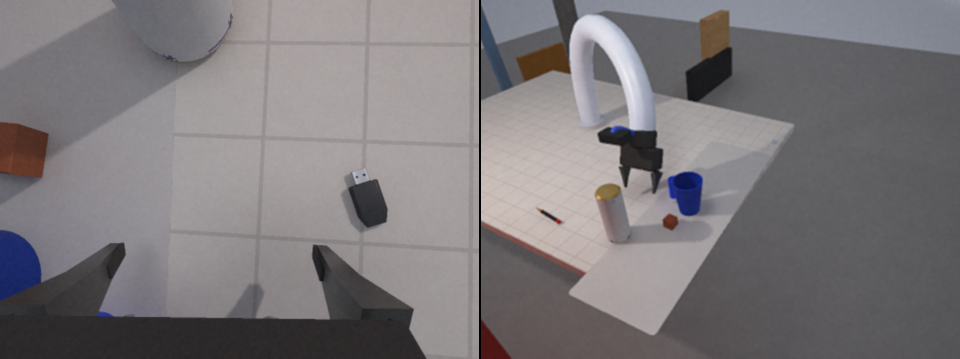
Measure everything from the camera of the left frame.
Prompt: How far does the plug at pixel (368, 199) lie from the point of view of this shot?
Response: 16.9 cm.

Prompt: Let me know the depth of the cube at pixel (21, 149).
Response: 17.2 cm.

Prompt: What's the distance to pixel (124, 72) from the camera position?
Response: 19.0 cm.

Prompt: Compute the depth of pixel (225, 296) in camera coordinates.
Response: 17.7 cm.

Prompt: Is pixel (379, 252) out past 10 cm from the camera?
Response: Yes.

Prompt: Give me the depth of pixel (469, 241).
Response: 16.8 cm.

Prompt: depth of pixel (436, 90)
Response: 17.5 cm.

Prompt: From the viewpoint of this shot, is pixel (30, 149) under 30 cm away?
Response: Yes.

